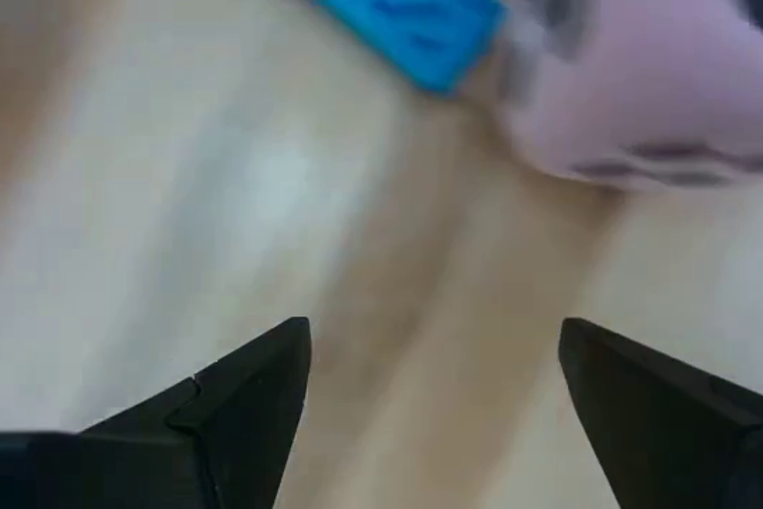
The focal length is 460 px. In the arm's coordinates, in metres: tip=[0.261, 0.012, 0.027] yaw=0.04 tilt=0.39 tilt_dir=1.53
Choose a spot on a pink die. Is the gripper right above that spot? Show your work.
Pink die: at (717, 72)
Where the gripper would land: (429, 321)
Offset right in the picture: about 0.041 m
Offset up in the picture: about 0.048 m
Picture right, in the arm's axes = (cos(yaw), sin(yaw)) = (cos(0.04), sin(0.04)) = (0.999, 0.040)
Picture up, in the arm's axes = (-sin(yaw), cos(yaw)) = (-0.040, 0.999)
Move = offset right * picture right + offset up * picture up = 0.041 * (0.999, 0.040) + 0.048 * (-0.040, 0.999) = (0.039, 0.050) m
New position = tip + move = (0.261, 0.012) + (0.039, 0.050) = (0.300, 0.062) m
Distance to move = sqrt(0.039^2 + 0.050^2) = 0.063 m
Lined up (within 0.02 m)? 0.063 >= 0.02, so no
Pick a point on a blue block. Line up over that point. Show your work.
Blue block: at (431, 34)
Where the gripper would land: (429, 321)
Offset right in the picture: about 0.000 m
Offset up in the picture: about 0.088 m
Picture right, in the arm's axes = (cos(yaw), sin(yaw)) = (cos(0.04), sin(0.04)) = (0.999, 0.040)
Picture up, in the arm's axes = (-sin(yaw), cos(yaw)) = (-0.040, 0.999)
Move = offset right * picture right + offset up * picture up = 0.000 * (0.999, 0.040) + 0.088 * (-0.040, 0.999) = (-0.004, 0.088) m
New position = tip + move = (0.261, 0.012) + (-0.004, 0.088) = (0.257, 0.100) m
Distance to move = sqrt((-0.004)^2 + 0.088^2) = 0.088 m
Lined up before the move (within 0.02 m)? 0.088 >= 0.02, so no
